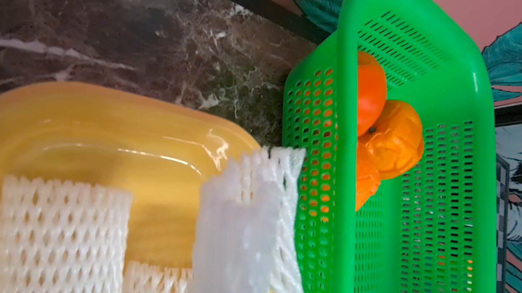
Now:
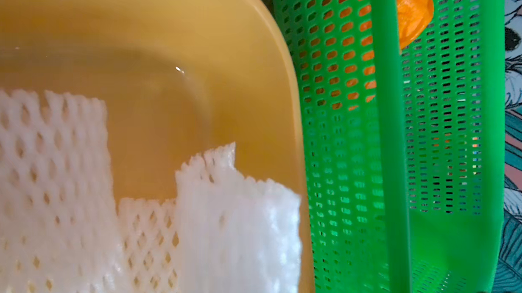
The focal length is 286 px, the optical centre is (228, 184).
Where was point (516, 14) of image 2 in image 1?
out of view
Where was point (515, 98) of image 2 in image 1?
out of view
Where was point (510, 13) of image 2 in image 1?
out of view
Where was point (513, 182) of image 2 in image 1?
out of view
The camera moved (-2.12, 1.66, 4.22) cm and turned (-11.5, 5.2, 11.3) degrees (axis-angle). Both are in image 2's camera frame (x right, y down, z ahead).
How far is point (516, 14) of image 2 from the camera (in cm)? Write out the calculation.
Match in image 1: out of view, so can't triangulate
Depth ≈ 51.3 cm
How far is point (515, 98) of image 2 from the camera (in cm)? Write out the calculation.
Match in image 1: out of view, so can't triangulate
Depth ≈ 53.4 cm
